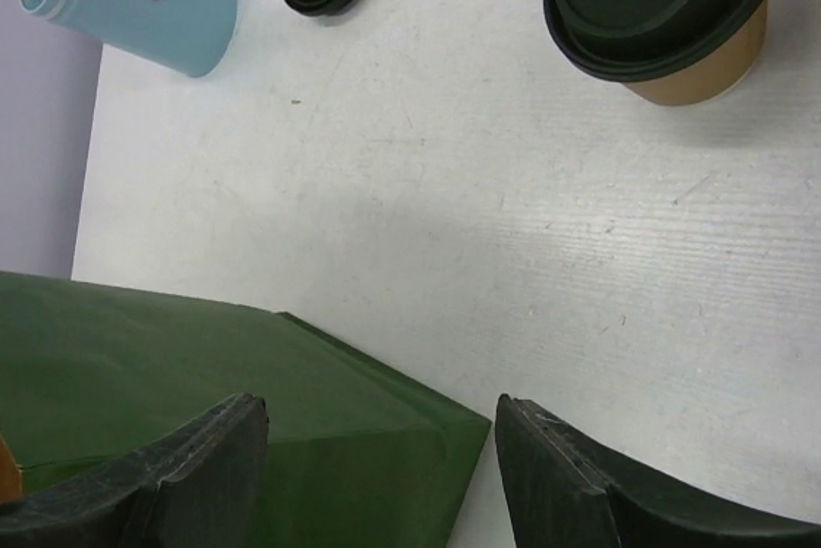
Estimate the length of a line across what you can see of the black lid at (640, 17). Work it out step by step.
True size ≈ 7.7 cm
Edge pixels: (547, 17), (748, 17)
Size in pixels = 748 − 547 = 201 px
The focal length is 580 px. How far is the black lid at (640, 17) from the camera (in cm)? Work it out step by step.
Depth = focal length × true size ÷ size in pixels = 580 × 7.7 ÷ 201 = 22.2 cm
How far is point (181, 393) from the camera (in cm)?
23.7
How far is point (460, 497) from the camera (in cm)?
37.0
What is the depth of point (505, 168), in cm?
36.7
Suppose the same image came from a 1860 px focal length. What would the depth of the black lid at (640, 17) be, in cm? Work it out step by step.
Depth = focal length × true size ÷ size in pixels = 1860 × 7.7 ÷ 201 = 71.3 cm
